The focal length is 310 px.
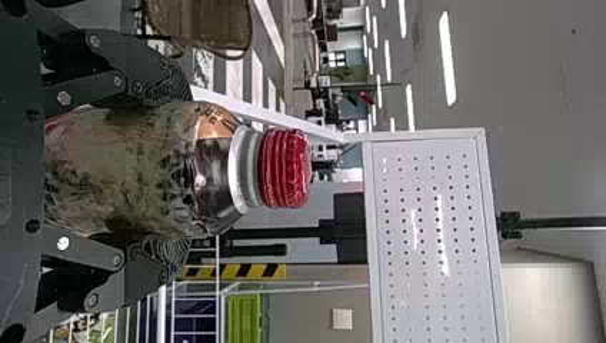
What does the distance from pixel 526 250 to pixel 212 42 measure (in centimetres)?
268.0

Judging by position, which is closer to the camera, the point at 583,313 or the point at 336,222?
the point at 336,222

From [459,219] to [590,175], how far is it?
7.186 feet

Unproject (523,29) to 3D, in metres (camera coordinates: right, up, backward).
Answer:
(1.898, 1.214, -2.635)

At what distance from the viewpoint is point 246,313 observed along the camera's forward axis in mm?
1777

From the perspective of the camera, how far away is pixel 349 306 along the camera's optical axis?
198.7 centimetres

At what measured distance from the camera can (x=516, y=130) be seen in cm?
263.6

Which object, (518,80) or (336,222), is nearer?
(336,222)

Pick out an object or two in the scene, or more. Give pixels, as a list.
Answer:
- bottle (283, 169)

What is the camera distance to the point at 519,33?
268.5cm

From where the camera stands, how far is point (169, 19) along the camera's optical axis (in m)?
1.57

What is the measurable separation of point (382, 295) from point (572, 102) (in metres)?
2.48

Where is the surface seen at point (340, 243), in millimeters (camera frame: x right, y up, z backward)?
(169, -329, -1388)

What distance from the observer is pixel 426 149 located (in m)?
0.49

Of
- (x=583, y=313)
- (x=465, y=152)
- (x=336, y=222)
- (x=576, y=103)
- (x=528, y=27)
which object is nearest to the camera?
(x=465, y=152)

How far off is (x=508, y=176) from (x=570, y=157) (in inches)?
24.21

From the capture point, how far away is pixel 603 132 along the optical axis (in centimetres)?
188.5

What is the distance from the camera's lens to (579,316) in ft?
6.00
